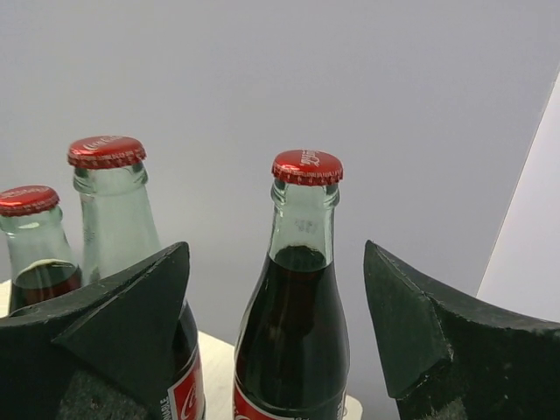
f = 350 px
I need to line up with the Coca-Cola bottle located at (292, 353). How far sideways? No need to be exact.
8 mm to the right
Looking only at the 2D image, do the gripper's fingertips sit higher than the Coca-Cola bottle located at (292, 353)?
yes
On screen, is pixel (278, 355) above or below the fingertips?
below
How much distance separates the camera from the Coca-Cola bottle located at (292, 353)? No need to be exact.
150 mm
